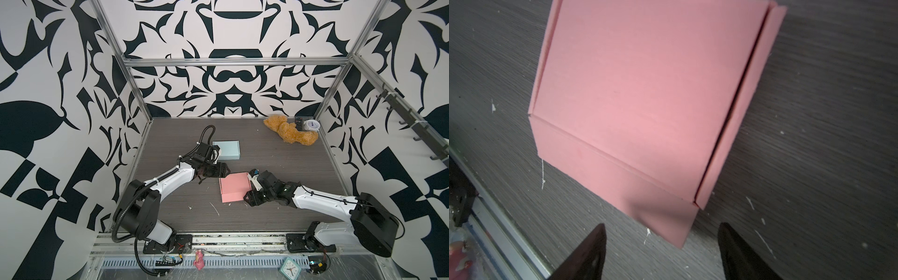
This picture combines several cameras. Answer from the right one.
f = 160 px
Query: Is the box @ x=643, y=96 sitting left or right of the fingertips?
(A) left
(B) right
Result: A
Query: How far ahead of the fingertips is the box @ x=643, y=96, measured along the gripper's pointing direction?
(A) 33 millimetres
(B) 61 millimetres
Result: A
